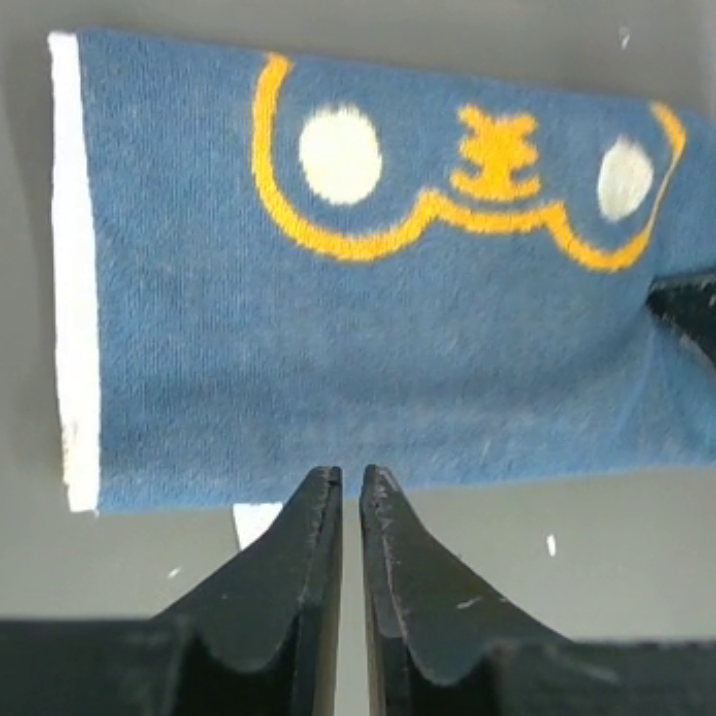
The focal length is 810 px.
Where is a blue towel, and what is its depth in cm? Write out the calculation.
Position in the image: (327, 263)
Endpoints: (415, 72), (424, 484)
Apparent span = sqrt((424 - 415)^2 + (484 - 72)^2) = 412 px
Actual span: about 12.4 cm
Distance from the camera = focal length * actual span / apparent span = 810 * 12.4 / 412 = 24.4 cm
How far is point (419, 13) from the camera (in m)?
0.255
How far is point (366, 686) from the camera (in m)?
0.285
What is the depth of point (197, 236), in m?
0.221
